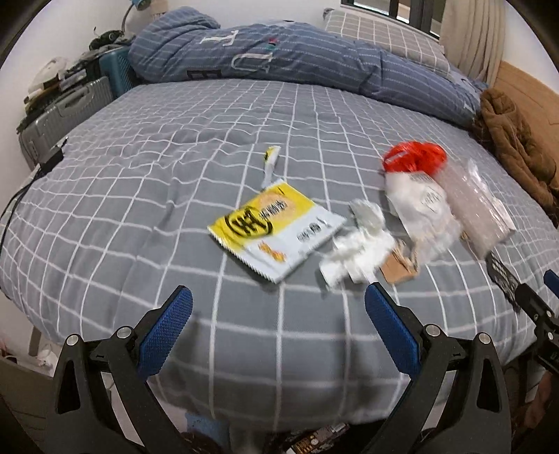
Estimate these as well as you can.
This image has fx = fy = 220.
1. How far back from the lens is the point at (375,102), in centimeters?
61.7
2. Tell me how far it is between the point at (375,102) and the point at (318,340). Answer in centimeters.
79.1
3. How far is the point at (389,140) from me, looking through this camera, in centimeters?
36.3
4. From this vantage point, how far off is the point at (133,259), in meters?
0.163
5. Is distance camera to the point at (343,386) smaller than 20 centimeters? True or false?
True
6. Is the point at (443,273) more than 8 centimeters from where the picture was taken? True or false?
True
